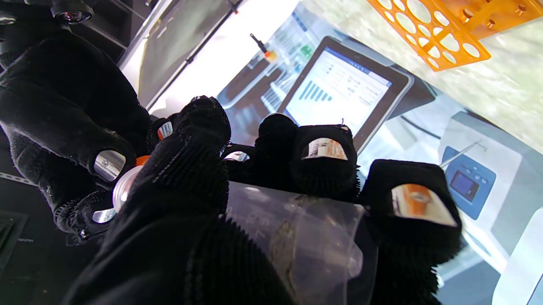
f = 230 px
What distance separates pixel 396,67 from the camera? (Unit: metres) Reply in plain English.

Pixel 396,67 lies at roughly 0.693 m from the camera.

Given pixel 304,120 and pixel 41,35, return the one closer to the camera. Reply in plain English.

Of pixel 304,120 and pixel 41,35, nearest the camera position is pixel 41,35.

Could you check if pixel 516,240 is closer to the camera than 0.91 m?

Yep

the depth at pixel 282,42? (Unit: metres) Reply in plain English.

Pixel 282,42 has a depth from the camera of 1.053 m.

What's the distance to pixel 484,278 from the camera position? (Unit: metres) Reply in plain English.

The depth of pixel 484,278 is 0.411 m.

